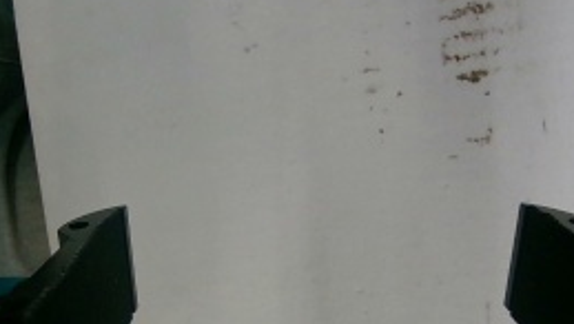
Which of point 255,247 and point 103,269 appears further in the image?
point 255,247

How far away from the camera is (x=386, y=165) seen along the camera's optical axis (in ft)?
0.870

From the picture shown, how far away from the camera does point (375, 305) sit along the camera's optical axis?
0.873 ft

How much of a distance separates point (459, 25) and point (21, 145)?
0.281 m

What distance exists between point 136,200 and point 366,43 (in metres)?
0.151

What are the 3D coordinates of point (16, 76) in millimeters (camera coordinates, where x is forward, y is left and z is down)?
(351, 198, -63)

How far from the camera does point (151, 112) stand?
0.856 feet

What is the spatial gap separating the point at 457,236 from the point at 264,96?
131 millimetres

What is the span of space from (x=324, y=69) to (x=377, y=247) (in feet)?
0.331

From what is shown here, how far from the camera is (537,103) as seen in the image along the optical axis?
0.267 m

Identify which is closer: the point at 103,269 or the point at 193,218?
the point at 103,269

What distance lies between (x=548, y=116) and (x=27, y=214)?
0.315 metres

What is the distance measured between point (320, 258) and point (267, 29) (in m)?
0.127

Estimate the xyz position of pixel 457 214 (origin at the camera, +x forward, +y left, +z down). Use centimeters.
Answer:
(26.7, -9.4, 2.9)

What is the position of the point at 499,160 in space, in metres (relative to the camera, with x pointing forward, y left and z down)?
(0.267, -0.116, 0.000)

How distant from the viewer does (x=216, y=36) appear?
26.1 cm

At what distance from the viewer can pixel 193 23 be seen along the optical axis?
0.261 m

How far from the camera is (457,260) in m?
0.267

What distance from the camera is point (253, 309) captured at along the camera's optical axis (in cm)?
26.4

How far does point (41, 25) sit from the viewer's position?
25.8 centimetres
